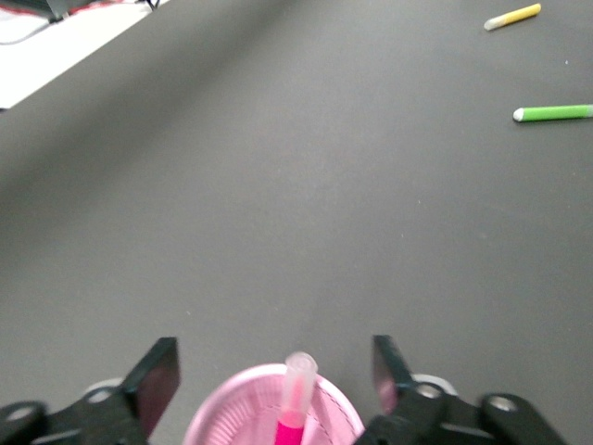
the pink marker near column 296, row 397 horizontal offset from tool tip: 9 millimetres to the right.
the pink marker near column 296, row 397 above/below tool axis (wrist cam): 30 millimetres down.
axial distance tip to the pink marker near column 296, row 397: 22 millimetres.
